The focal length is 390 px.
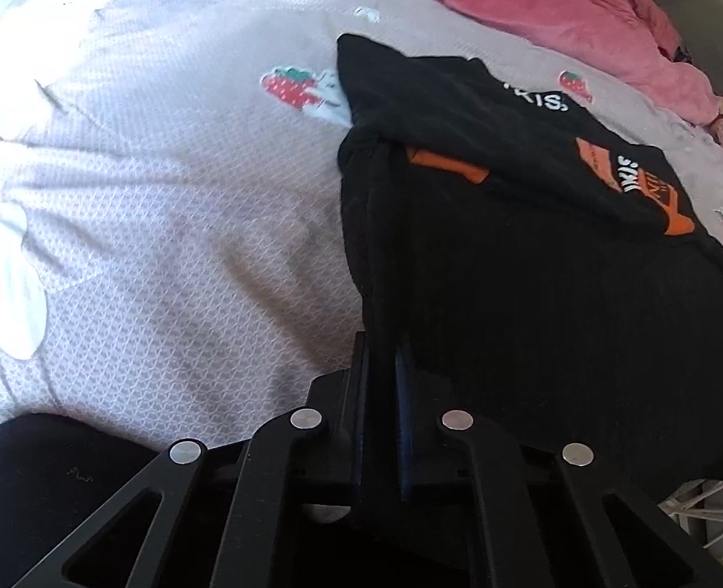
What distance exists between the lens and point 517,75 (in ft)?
1.295

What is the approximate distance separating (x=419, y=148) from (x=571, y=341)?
0.464 ft

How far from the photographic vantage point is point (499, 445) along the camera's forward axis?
69mm

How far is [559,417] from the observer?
0.155 meters

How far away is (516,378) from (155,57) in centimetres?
35.2

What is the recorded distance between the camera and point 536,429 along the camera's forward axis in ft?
0.495

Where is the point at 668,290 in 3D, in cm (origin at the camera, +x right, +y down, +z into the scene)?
(22.5, 0.4, 22.0)

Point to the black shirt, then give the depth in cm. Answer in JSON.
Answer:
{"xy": [556, 304], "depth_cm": 18.8}

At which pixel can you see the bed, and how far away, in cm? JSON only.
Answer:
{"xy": [179, 203], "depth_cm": 17.0}

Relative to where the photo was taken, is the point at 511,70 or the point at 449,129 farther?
the point at 511,70

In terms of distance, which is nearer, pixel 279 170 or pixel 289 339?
pixel 289 339

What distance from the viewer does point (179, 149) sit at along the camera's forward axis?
192 mm

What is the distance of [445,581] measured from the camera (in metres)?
0.116

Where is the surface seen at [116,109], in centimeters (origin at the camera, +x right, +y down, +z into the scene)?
(-17.2, -12.1, 20.6)

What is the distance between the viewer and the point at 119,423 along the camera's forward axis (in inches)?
5.23

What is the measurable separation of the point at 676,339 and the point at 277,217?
0.259m

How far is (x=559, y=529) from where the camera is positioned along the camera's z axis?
2.19 inches

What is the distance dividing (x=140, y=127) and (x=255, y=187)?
0.097 metres

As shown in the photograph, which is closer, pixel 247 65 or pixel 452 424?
pixel 452 424
